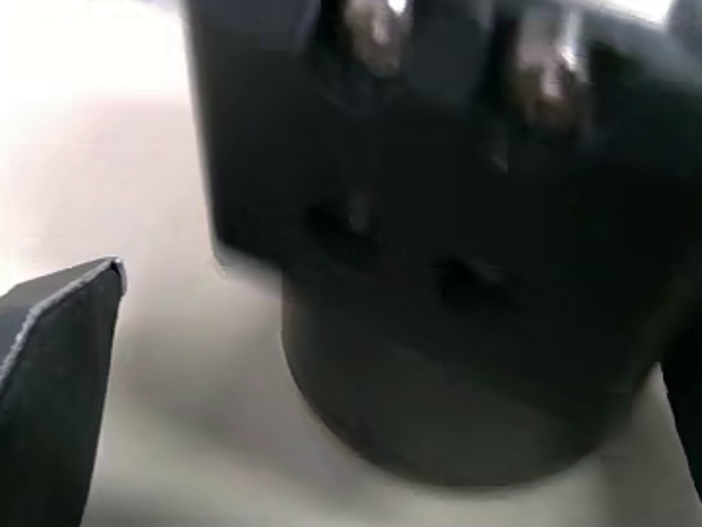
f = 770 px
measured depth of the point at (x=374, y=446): 9.4 centimeters
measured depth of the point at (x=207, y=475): 9.4 centimeters
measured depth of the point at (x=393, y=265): 6.7 centimeters
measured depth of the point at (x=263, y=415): 9.9 centimeters
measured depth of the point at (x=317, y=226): 6.9 centimeters
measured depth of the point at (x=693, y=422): 8.2 centimeters
